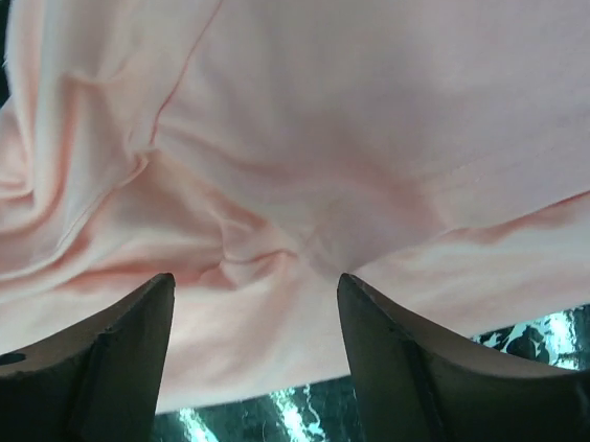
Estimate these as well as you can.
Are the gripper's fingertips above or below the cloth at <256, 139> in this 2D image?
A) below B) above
A
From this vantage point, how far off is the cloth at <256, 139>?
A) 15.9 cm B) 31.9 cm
A
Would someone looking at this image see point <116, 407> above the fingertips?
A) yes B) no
B
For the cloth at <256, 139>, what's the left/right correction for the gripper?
0.1 cm right
